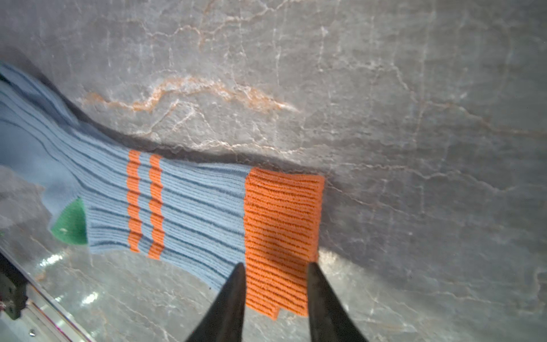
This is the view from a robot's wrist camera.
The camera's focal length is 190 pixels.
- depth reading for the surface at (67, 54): 151 mm
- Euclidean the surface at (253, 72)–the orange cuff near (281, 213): 74 mm
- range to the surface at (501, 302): 88 mm
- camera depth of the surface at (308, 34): 95 mm
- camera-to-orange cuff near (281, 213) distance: 104 mm
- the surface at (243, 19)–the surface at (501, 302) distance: 180 mm
